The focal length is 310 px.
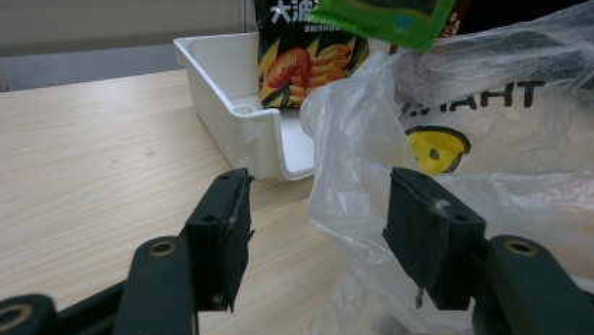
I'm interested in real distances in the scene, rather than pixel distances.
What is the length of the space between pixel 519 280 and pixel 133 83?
48.9 cm

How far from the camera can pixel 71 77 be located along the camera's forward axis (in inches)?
71.96

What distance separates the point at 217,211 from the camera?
78 millimetres

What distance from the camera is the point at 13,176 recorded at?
0.893 ft

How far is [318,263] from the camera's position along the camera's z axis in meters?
0.234

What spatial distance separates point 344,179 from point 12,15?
1587mm

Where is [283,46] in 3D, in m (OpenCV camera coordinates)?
(-0.015, -0.134, 0.349)

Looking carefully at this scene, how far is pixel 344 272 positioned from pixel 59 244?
20.7 centimetres

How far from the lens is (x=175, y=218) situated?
253 millimetres

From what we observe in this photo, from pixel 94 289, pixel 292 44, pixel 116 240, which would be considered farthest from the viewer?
pixel 292 44

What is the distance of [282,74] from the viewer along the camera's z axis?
0.361 meters

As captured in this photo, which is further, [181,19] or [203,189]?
[181,19]

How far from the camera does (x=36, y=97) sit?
383mm

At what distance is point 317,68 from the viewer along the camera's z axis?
1.188ft

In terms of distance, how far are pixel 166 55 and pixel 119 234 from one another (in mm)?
2335

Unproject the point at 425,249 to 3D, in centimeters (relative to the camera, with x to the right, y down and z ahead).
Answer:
(3.2, 2.1, 7.9)

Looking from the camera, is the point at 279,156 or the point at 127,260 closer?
the point at 127,260

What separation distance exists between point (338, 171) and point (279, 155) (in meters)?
0.113

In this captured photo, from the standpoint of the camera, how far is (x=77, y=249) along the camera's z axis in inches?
8.73

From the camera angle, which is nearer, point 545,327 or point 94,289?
point 545,327

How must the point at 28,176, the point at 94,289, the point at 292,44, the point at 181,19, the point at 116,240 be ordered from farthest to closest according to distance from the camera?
1. the point at 181,19
2. the point at 292,44
3. the point at 28,176
4. the point at 116,240
5. the point at 94,289

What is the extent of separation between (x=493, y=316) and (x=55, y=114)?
0.441 meters

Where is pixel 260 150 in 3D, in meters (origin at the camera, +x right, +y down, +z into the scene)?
(-0.031, -0.014, 0.265)
